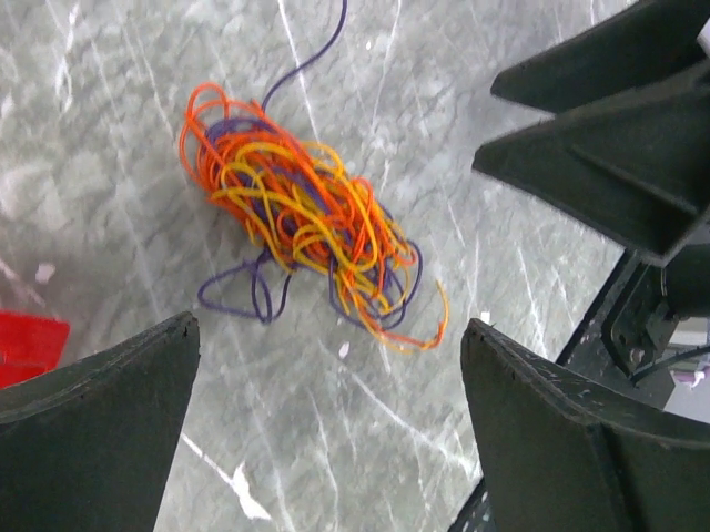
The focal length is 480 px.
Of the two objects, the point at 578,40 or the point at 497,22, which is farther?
the point at 497,22

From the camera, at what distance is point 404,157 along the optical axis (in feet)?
0.93

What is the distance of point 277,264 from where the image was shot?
238mm

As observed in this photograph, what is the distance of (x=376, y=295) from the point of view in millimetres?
253

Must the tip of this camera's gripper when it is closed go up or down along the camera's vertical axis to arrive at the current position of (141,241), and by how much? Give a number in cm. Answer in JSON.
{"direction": "up", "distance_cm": 2.9}

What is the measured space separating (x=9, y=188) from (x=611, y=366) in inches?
16.07

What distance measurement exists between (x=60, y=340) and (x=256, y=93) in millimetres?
144

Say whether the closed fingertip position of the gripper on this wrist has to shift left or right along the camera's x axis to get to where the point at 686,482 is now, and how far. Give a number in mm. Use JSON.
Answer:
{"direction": "right", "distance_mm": 43}

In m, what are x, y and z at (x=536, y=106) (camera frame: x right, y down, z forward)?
(0.095, -0.084, 0.252)

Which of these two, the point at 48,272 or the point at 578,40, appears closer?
the point at 48,272

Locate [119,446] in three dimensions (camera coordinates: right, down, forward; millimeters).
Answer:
(-48, 37, 96)

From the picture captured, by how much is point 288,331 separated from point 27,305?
0.11m

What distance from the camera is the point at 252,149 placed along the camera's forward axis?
0.21 meters

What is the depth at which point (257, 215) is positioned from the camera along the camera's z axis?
21.7 cm

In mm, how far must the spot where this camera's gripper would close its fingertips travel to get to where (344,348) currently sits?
111

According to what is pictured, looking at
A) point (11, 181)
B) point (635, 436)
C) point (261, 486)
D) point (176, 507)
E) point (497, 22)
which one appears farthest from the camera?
point (497, 22)

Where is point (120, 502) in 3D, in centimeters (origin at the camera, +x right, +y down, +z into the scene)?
(-4.9, 4.9, 9.8)

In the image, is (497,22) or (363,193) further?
(497,22)

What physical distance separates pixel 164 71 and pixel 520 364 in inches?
7.76

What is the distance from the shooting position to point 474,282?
309 mm

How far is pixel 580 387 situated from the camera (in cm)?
9.2

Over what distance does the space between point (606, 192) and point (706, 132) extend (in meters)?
0.04

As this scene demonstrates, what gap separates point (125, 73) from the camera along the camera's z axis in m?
0.20

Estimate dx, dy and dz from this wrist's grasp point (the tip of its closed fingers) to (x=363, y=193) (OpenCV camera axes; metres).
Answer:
(0.012, -0.052, 0.076)

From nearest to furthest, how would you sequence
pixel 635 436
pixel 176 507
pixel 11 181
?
pixel 635 436
pixel 11 181
pixel 176 507

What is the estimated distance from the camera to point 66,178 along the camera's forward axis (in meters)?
0.19

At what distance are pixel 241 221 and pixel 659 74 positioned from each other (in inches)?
8.22
